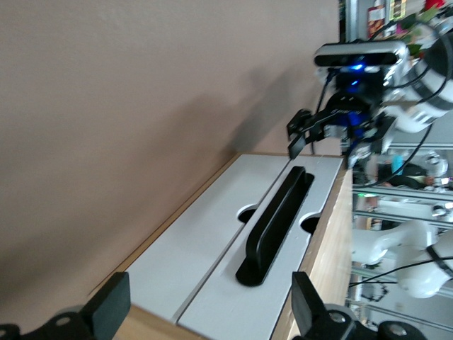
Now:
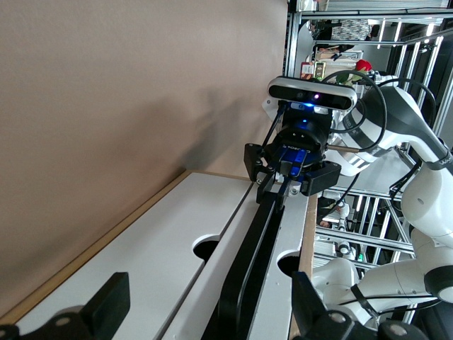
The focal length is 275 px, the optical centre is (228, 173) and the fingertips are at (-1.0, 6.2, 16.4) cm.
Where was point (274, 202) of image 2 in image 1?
[300, 174]
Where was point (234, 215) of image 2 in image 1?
[272, 187]
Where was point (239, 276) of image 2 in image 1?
[260, 231]
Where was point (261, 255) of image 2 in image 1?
[286, 217]
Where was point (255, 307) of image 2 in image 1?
[275, 254]
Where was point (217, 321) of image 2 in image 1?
[247, 263]
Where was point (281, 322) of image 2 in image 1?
[293, 265]
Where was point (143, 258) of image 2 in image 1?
[201, 226]
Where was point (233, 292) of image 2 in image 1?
[254, 242]
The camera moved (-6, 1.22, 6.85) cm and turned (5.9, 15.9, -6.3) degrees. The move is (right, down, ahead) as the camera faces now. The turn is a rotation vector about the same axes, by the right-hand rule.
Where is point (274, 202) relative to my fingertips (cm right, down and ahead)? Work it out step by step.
In image 1: (300, 174)
Lens distortion: small
With the camera's turn undone = (300, 174) rotated by (-5.9, -15.9, 6.3) degrees = (220, 206)
Shift in x = 220 − 274 = -54 px
Pixels from centre = 220 − 228 = -8 px
Depth = (focal length × move right − pixels from centre × move ahead) ÷ shift = (275 × (-6) − (-8) × 6.85) ÷ (-54) = (-1650 − (-54.8)) ÷ (-54) = -1595.2 ÷ (-54) = 29.5 cm
Right of the camera = (x − centre x) × depth ÷ focal length = (274 − 228) × 29.5 ÷ 275 = 4.9 cm
Down from the camera = (y − centre y) × depth ÷ focal length = (202 − 173) × 29.5 ÷ 275 = 3.1 cm
From the fingertips = (right, down, depth) − fingertips = (4.9, 3.1, 29.5) − (-1.0, 6.2, 16.4) = (5.9, -3.1, 13.1) cm
Between the fingers? no
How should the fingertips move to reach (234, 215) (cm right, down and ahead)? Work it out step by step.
In image 1: (272, 187)
Lens distortion: small
With the camera's turn undone = (272, 187) rotated by (-5.9, -15.9, 6.3) degrees = (192, 216)
Shift in x = 192 − 234 = -42 px
Pixels from centre = 192 − 228 = -36 px
Depth = (focal length × move right − pixels from centre × move ahead) ÷ shift = (275 × (-6) − (-36) × 6.85) ÷ (-42) = (-1650 − (-246.6)) ÷ (-42) = -1403.4 ÷ (-42) = 33.4 cm
Right of the camera = (x − centre x) × depth ÷ focal length = (234 − 228) × 33.4 ÷ 275 = 0.7 cm
Down from the camera = (y − centre y) × depth ÷ focal length = (215 − 173) × 33.4 ÷ 275 = 5.1 cm
From the fingertips = (right, down, depth) − fingertips = (0.7, 5.1, 33.4) − (-1.0, 6.2, 16.4) = (1.7, -1.1, 17.0) cm
Between the fingers? no
